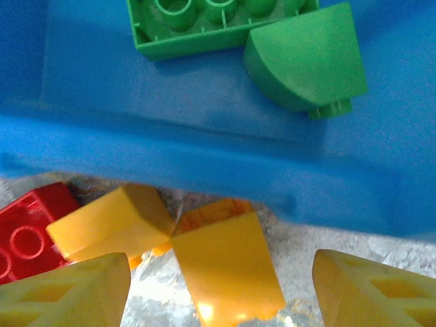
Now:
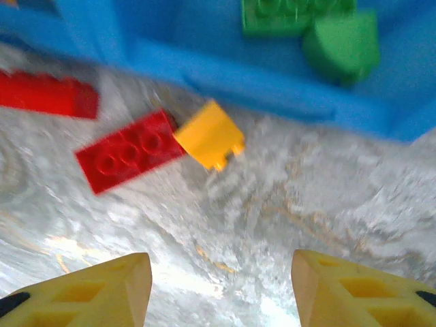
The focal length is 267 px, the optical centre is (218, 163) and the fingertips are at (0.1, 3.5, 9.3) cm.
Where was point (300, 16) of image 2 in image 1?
[230, 18]
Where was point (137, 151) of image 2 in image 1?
[8, 258]
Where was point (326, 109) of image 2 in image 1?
[279, 198]
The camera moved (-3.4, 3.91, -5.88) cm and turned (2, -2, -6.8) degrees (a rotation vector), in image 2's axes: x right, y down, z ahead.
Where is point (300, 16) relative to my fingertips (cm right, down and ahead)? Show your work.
In image 1: (230, 18)
Lens distortion: small
Without the rotation = (230, 18) rotated by (-2, 2, 6.8) degrees = (255, 32)
Disparity in x = 255 - 300 = -45 px
Pixels from centre = 255 - 218 = 37 px
Depth = (focal length * move right - pixels from centre * move ahead) / disparity = (267 * (-3.4) - 37 * (-5.88)) / (-45) = (-907.8 - (-217.56)) / (-45) = -690.24 / (-45) = 15.3 cm
Right of the camera ~ 4.7 cm
Down from the camera ~ -8.6 cm
Offset = (right, down, depth) - fingertips = (4.7, -8.6, 15.3) - (0.1, 3.5, 9.3) = (4.6, -12.1, 6.0) cm
Between the fingers? no
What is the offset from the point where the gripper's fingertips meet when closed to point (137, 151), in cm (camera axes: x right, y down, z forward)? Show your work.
In image 1: (8, 258)
Lens distortion: small
Without the rotation = (8, 258) rotated by (-2, 2, 6.8) degrees = (10, 241)
Disparity in x = 10 - 137 = -127 px
Pixels from centre = 10 - 218 = -208 px
Depth = (focal length * move right - pixels from centre * move ahead) / disparity = (267 * (-3.4) - (-208) * (-5.88)) / (-127) = (-907.8 - 1223.04) / (-127) = -2130.84 / (-127) = 16.8 cm
Right of the camera = (x - centre x) * depth / focal length = (137 - 218) * 16.8 / 267 = -5.1 cm
Down from the camera = (y - centre y) * depth / focal length = (151 - 163) * 16.8 / 267 = -0.8 cm
Offset = (right, down, depth) - fingertips = (-5.1, -0.8, 16.8) - (0.1, 3.5, 9.3) = (-5.2, -4.3, 7.5) cm
Between the fingers? no
